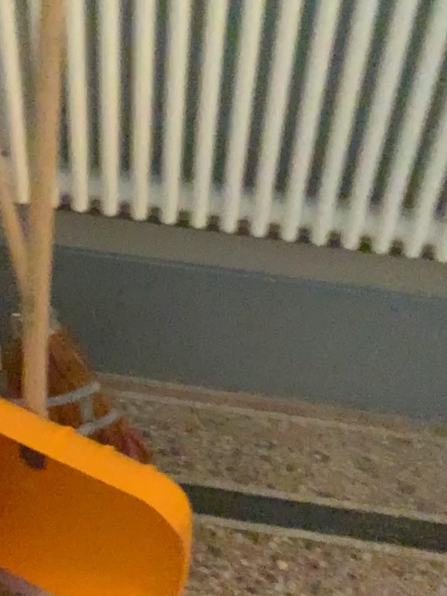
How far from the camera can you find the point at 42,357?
4.26 feet

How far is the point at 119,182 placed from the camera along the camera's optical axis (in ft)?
4.58

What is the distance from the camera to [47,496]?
1.44m

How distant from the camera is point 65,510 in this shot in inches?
56.3

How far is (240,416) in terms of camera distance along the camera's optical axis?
5.70ft

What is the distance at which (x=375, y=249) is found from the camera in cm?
147

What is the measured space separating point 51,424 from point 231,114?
0.49m

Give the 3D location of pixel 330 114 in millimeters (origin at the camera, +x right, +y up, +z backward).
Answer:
(147, 252, -1318)

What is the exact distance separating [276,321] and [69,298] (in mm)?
365

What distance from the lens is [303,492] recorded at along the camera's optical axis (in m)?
1.63

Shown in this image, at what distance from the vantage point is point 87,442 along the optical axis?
1.28 metres

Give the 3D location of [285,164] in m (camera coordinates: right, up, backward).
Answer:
(0.09, 0.19, -1.35)

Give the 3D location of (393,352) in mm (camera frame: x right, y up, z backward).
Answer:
(294, -95, -1660)

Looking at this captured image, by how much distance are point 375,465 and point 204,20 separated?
841mm

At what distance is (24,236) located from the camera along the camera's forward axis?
1169 millimetres
